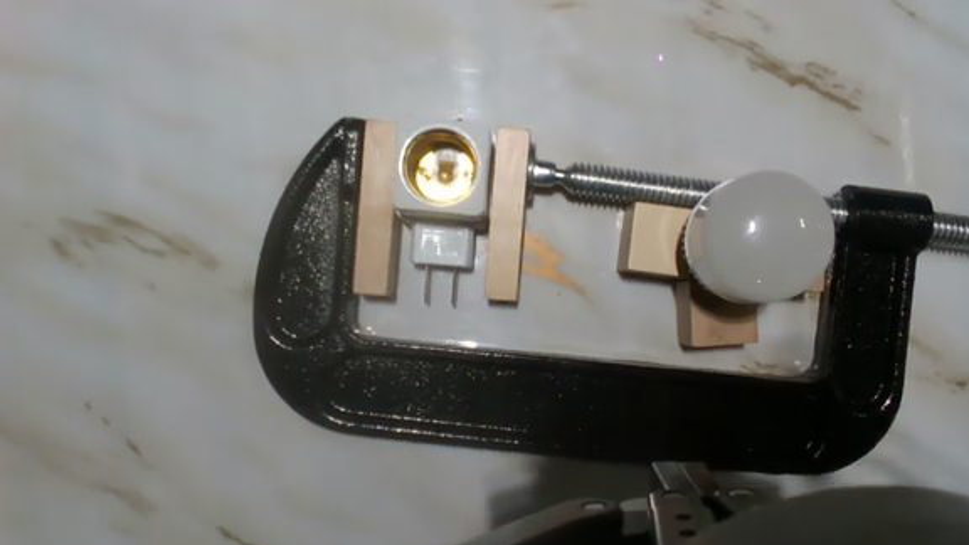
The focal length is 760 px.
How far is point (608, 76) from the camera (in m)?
0.36
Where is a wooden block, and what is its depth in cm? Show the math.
Position in the image: (513, 137)
Endpoints: (500, 302), (512, 129)
Size in pixels = √((512 − 500)² + (302 − 129)²) = 173 px
Physical size ≈ 7.5 cm
Distance = focal length × physical size / size in pixels = 760 × 7.5 / 173 = 32.9 cm
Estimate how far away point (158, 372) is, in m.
0.35
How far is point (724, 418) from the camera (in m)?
0.35
